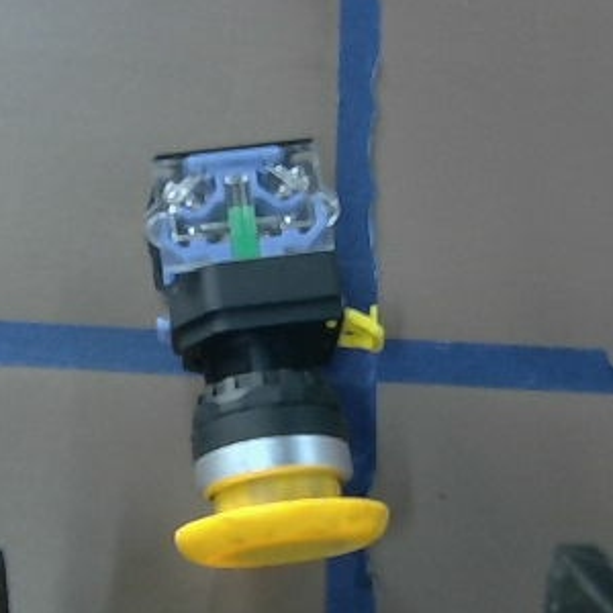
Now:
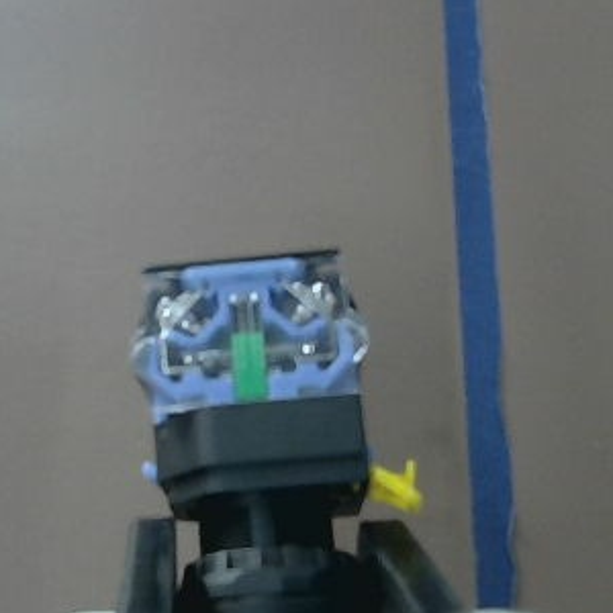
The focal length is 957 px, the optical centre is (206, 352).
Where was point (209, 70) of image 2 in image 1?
out of view
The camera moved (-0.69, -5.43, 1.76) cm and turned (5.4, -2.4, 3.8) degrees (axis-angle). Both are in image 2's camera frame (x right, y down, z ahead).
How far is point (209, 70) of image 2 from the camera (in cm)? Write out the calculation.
In image 1: out of view, so can't triangulate
Depth by eye ≈ 29.8 cm
